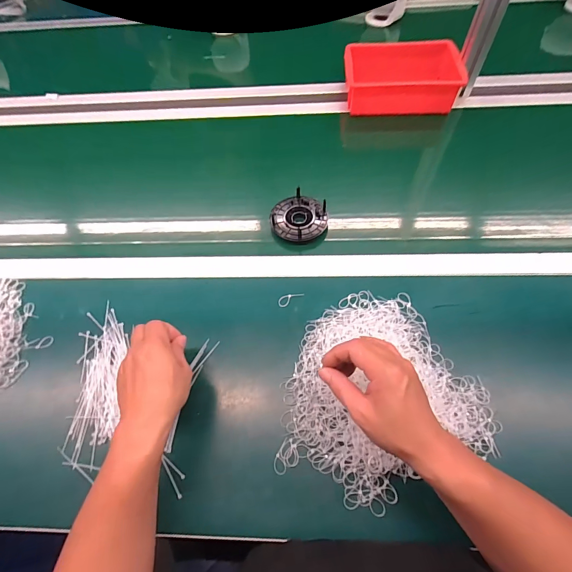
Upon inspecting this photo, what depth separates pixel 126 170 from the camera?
1.041 meters

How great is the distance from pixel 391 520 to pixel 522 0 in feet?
4.813

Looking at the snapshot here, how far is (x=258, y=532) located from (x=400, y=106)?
2.628ft

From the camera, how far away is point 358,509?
37.4 cm

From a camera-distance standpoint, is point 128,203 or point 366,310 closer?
point 366,310

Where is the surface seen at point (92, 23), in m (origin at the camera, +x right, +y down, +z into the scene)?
(-0.636, -0.864, 1.075)

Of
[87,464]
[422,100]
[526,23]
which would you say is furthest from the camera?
[526,23]

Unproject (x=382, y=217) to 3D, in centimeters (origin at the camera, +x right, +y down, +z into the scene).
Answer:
(17.6, -12.4, 59.4)

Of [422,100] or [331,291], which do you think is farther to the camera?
[422,100]

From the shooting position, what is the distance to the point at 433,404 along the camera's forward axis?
408mm

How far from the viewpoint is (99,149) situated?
967 mm

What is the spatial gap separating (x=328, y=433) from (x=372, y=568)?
13.8 centimetres

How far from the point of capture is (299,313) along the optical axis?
502mm

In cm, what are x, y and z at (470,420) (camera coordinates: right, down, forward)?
(23.2, 16.9, 41.1)

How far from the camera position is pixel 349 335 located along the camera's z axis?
451mm

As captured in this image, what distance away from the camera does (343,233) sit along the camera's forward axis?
0.581 m

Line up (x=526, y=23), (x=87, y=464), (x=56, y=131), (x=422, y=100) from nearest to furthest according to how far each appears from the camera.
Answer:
1. (x=87, y=464)
2. (x=422, y=100)
3. (x=56, y=131)
4. (x=526, y=23)

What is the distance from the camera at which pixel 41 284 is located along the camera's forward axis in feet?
1.830

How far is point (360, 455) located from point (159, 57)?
1.378 metres

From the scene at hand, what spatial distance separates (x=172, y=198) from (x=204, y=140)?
226mm

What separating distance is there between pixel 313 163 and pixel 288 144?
10.4 cm

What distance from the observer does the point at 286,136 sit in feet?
3.348

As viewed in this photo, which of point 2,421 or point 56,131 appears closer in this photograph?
point 2,421
